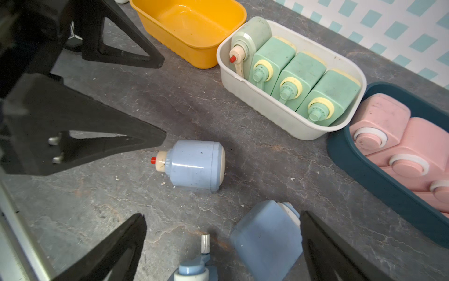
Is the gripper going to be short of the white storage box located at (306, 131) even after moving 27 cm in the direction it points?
No.

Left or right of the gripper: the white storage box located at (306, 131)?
right

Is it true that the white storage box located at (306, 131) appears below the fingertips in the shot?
No.

